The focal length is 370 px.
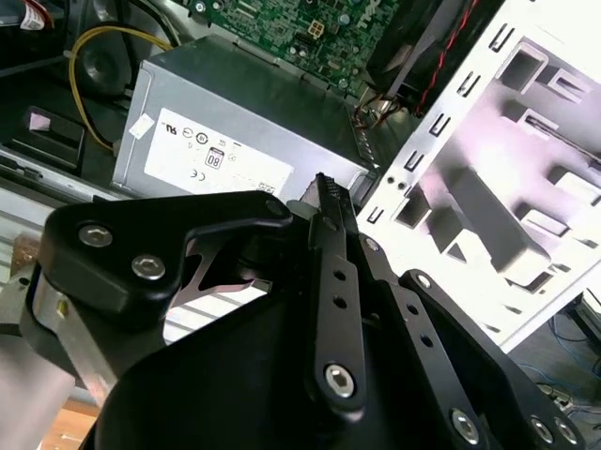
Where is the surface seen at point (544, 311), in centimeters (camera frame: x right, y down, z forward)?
(31.7, 11.6, 47.7)

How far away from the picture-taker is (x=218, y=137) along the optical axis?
8.10 inches

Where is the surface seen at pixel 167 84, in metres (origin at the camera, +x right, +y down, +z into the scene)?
(-0.068, -0.071, 0.192)

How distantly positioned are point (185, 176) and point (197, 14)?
6.42 inches

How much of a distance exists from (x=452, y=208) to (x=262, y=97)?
0.252m

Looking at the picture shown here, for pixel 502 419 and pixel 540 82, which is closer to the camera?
pixel 502 419

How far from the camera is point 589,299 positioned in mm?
1235

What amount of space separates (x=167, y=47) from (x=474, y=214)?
294 mm

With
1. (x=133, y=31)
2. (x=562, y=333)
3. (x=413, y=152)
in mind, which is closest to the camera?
(x=413, y=152)

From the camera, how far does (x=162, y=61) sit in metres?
0.196

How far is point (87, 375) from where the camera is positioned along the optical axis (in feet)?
0.238

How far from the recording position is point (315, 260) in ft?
0.321

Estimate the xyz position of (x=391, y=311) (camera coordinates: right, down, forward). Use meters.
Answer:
(0.023, 0.023, 0.094)

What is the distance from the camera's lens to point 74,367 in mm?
83

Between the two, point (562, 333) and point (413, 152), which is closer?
point (413, 152)

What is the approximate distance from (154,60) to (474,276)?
414 mm

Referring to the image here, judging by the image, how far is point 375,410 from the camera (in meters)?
0.071

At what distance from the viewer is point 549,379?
69.64 inches

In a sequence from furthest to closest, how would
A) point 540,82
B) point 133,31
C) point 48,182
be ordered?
point 540,82 → point 133,31 → point 48,182

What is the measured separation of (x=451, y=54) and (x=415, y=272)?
0.113m

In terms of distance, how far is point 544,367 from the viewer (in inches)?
67.84

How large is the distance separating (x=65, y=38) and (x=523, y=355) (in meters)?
1.989

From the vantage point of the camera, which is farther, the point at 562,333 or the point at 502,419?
the point at 562,333
